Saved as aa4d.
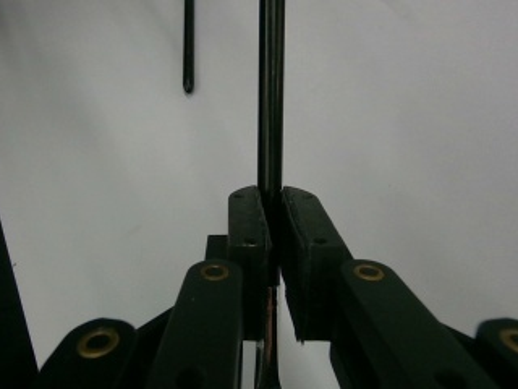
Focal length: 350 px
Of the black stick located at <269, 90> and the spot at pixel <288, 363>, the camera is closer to the black stick located at <269, 90>.
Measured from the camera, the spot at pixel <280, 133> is 0.087 meters away.
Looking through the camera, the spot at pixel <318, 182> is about 0.196 meters away.
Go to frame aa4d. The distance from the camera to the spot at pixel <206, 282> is 0.066 meters.
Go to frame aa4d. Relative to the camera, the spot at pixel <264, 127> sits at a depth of 0.086 meters.
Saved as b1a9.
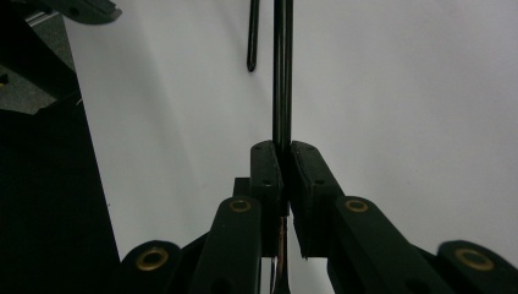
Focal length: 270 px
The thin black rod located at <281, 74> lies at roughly 0.084 meters from the camera.
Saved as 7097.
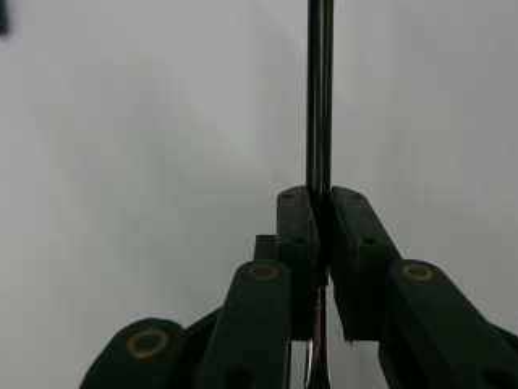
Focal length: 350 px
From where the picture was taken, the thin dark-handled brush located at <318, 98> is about 0.083 meters away.
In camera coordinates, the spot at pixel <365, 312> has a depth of 0.073 meters.
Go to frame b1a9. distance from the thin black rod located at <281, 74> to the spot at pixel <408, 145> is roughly 0.129 meters
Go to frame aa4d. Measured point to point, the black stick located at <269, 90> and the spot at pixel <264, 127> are 0.009 meters apart.
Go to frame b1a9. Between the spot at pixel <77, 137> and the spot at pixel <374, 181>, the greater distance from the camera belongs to the spot at pixel <77, 137>.
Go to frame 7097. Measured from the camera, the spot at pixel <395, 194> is 0.137 meters away.
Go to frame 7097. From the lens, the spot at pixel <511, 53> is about 0.135 meters away.
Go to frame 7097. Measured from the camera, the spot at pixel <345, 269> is 0.076 meters away.
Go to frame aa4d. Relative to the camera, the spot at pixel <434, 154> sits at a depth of 0.198 meters.
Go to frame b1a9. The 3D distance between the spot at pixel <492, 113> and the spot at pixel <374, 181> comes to 0.088 meters.
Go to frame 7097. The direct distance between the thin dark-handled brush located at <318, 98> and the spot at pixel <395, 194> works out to 0.071 meters.
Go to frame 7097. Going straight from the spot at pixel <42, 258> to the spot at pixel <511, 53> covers 0.210 meters.
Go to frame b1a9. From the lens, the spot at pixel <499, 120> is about 0.168 meters away.
